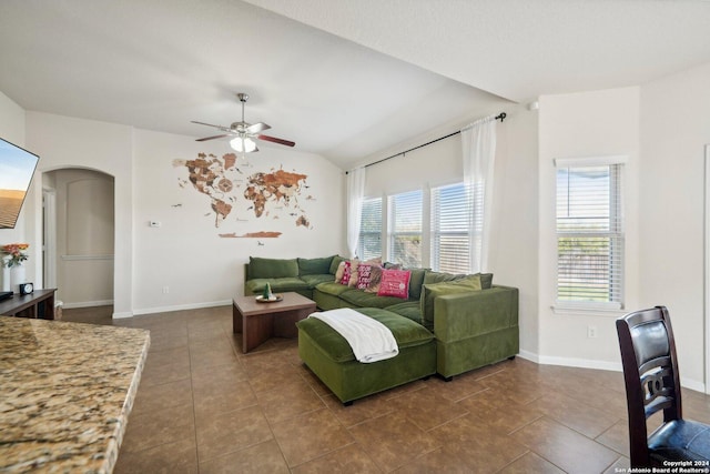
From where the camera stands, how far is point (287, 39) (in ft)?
8.33

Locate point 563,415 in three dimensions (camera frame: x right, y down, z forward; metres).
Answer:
(1.50, 1.28, 2.19)

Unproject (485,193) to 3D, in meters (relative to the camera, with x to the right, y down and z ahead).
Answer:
(1.47, -0.49, 3.44)

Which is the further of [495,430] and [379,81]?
[379,81]

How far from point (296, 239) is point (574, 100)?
476cm

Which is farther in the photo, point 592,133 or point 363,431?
point 592,133

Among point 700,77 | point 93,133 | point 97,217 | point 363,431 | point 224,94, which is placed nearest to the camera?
point 363,431

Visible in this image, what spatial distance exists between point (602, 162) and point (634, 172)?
0.89 ft

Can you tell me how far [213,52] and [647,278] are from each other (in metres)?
4.43

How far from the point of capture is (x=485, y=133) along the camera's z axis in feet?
11.3

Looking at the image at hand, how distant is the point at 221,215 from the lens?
17.7 ft

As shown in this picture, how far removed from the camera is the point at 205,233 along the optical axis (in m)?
5.29

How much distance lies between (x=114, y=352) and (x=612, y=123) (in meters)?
4.00

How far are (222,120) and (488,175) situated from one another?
11.9ft

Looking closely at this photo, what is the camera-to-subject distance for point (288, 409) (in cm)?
227

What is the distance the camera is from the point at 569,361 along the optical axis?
3.00 meters

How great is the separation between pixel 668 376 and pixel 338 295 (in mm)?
3464

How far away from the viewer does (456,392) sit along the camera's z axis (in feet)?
8.24

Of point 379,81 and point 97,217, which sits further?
point 97,217

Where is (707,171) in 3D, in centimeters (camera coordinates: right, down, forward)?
(286, -53, 247)

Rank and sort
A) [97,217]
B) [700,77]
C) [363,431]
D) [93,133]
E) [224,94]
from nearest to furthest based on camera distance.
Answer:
1. [363,431]
2. [700,77]
3. [224,94]
4. [93,133]
5. [97,217]

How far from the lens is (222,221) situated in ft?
17.7

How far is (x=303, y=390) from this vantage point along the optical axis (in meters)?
2.54
